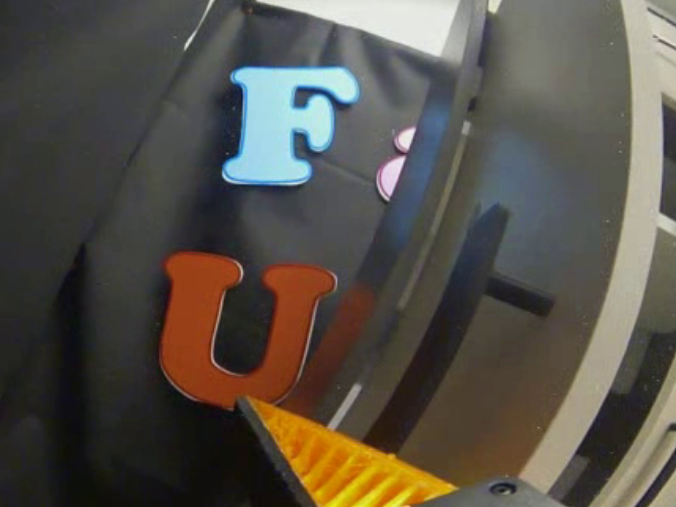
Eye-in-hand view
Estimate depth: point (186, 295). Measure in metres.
0.931 m.

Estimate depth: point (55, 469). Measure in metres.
0.831 m.

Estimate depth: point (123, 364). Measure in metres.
0.876 m.

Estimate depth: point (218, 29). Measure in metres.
1.180 m.

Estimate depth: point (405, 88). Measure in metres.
1.142 m.

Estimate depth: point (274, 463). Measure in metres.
0.121 m.

